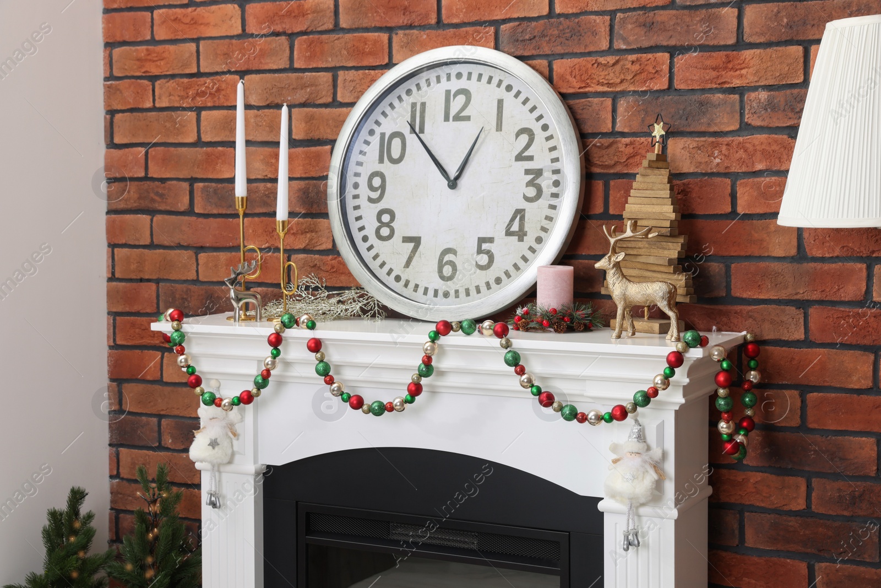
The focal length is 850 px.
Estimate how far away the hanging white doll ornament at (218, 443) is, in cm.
184.6
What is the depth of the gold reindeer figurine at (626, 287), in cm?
154.1
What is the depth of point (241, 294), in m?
1.832
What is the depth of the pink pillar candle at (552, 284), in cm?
167.4
